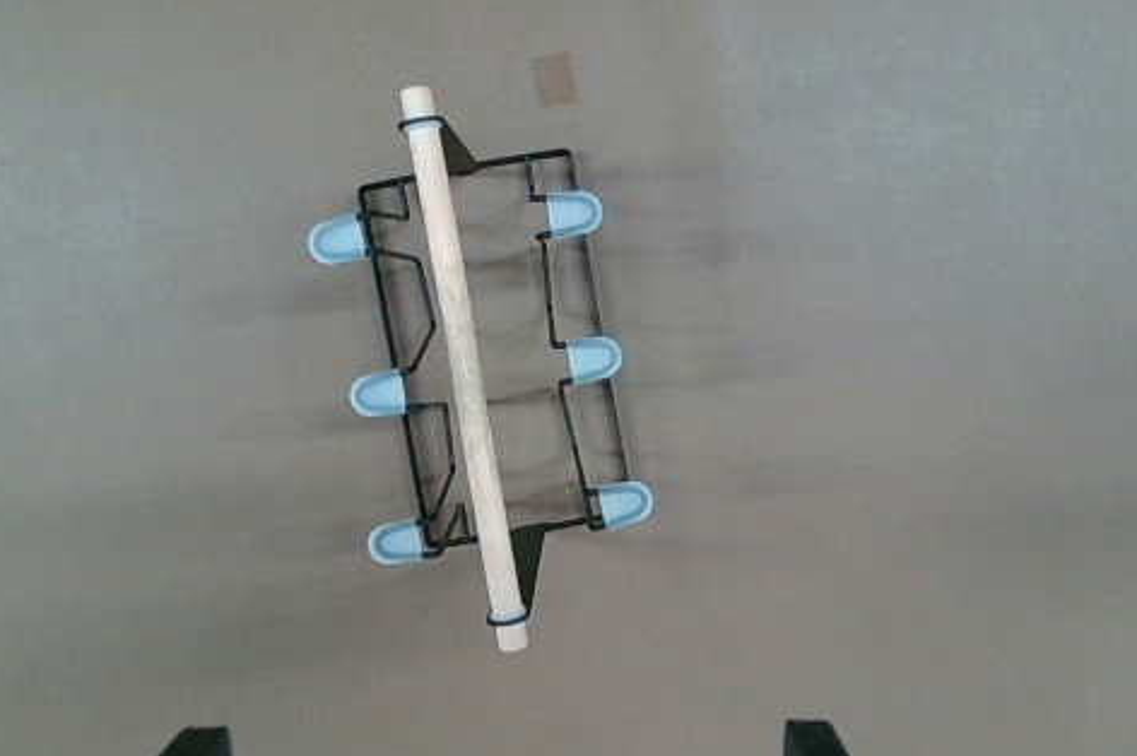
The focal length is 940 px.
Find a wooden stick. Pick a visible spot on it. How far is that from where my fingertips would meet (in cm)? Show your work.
Where the fingertips would meet: at (512, 741), depth ≈ 16.4 cm
Wooden stick: at (507, 607), depth ≈ 41.5 cm
Forward = object depth - fingertip depth = 41.5 - 16.4 = 25.1 cm
Right of the fingertips ≈ -1.8 cm
Down from the fingertips ≈ 3.5 cm
Total distance = √(forward² + right² + down²) = √(25.1² + (-1.8)² + 3.5²) = 25.4 cm
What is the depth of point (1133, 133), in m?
0.559
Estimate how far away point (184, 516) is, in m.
0.594
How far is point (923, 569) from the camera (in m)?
0.591
